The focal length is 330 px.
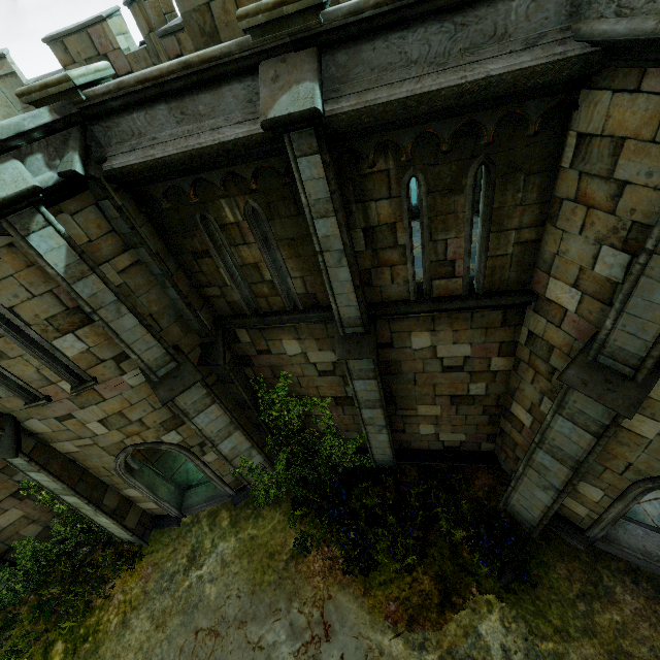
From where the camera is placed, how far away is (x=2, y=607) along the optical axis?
10.1m

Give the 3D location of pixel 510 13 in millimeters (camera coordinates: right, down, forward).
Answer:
(1941, -3390, 3539)

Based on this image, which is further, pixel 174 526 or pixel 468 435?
pixel 174 526

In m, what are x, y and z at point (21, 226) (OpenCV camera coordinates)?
(-4.50, -1.51, 4.81)

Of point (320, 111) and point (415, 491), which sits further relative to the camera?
point (415, 491)

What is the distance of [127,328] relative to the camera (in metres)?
6.37

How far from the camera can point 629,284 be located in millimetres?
4117

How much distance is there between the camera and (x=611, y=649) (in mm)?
6883

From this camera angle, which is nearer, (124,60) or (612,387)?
(612,387)

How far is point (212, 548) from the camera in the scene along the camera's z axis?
998cm

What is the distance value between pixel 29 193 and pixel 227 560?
10071 millimetres

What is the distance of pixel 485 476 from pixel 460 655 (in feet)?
13.2

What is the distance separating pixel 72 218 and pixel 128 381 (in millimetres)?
3515

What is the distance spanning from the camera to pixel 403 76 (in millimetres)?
4004

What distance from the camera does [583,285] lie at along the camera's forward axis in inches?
199

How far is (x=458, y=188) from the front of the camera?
5.01 metres

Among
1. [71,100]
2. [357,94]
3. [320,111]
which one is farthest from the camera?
[71,100]

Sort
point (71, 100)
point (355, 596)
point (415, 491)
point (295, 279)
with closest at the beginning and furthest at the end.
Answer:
point (71, 100) < point (295, 279) < point (355, 596) < point (415, 491)

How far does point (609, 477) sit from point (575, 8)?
759 cm

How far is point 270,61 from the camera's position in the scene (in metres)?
4.02

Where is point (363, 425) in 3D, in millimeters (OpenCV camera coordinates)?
(905, 2574, 8906)

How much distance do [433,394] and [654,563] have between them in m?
5.88

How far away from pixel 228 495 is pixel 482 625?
754cm
